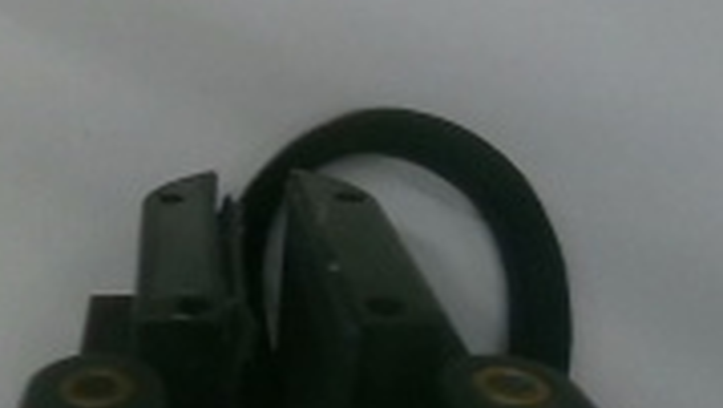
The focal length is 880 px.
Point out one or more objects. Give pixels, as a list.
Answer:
- black ring [498,224]

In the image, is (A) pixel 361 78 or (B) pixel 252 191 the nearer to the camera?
(B) pixel 252 191

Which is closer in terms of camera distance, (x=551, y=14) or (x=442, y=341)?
(x=442, y=341)

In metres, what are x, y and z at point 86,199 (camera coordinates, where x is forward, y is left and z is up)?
(0.117, 0.038, 0.001)

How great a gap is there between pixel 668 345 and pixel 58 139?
86mm

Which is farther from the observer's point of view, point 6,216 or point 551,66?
point 551,66

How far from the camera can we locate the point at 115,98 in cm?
12.3

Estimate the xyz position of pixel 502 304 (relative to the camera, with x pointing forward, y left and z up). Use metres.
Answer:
(0.109, -0.016, -0.012)

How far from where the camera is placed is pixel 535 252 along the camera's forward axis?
121mm

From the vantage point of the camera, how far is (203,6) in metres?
0.13

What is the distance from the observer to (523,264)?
0.388ft

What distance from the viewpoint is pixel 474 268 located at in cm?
10.9

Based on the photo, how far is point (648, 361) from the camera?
12.3cm

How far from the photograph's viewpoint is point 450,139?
129mm

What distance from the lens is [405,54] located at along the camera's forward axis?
0.440 feet

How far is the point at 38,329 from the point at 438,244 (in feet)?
0.17

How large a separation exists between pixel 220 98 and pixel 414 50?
3.0 cm
